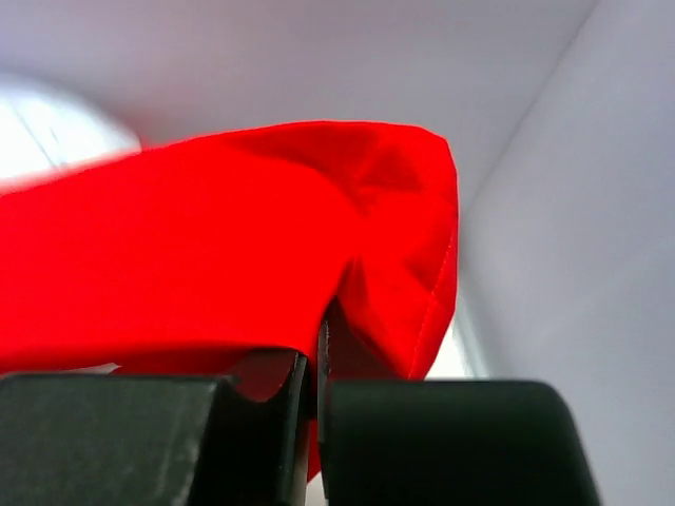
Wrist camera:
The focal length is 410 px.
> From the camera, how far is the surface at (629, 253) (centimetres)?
38.2 cm
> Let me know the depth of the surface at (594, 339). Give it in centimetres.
42.3 cm
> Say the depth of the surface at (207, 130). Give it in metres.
0.497 m
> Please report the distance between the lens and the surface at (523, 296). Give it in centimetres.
53.0 cm
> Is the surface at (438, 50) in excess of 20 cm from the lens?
Yes
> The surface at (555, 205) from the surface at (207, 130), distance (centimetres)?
41.9 cm
